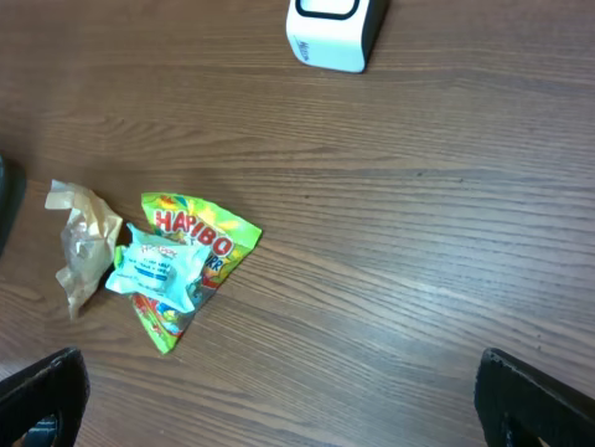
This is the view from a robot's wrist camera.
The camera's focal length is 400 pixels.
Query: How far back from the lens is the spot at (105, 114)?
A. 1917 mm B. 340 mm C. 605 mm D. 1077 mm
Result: C
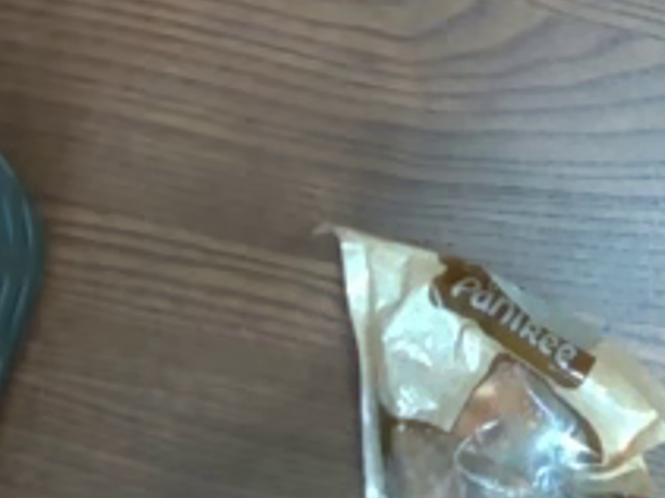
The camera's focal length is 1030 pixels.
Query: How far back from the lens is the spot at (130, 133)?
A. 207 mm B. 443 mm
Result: B
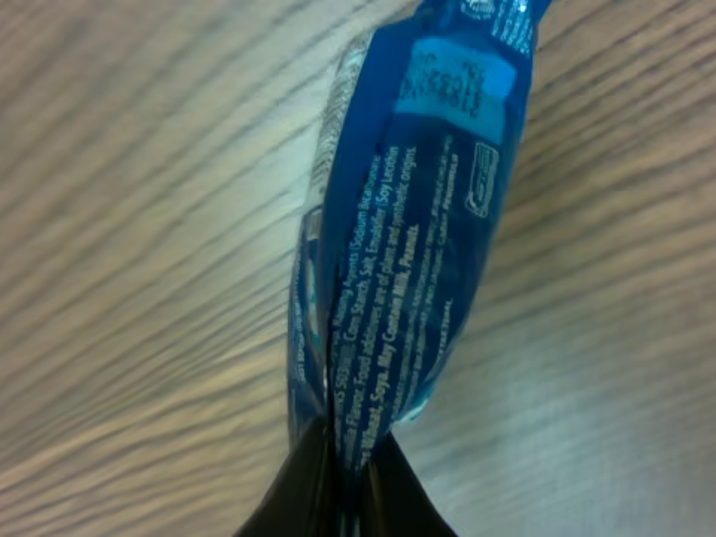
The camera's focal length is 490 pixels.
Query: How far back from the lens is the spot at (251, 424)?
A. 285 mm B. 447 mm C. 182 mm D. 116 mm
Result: C
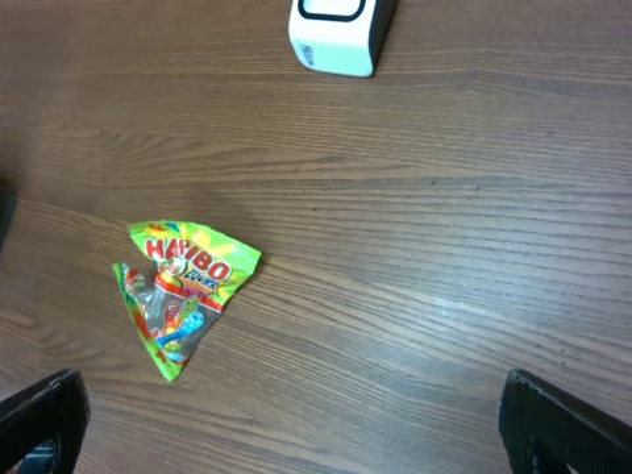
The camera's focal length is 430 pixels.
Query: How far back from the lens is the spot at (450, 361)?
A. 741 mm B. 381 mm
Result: B
